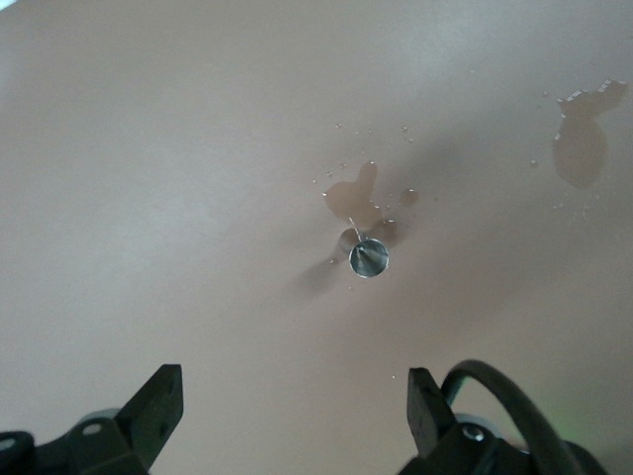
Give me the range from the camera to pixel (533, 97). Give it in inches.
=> 22.0 inches
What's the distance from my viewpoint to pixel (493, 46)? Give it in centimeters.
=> 54.2 centimeters
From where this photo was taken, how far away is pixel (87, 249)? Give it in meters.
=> 0.548 meters
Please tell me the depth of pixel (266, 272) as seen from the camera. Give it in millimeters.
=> 573 millimeters
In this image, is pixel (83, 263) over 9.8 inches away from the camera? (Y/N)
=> Y
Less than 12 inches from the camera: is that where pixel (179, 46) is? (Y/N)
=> N
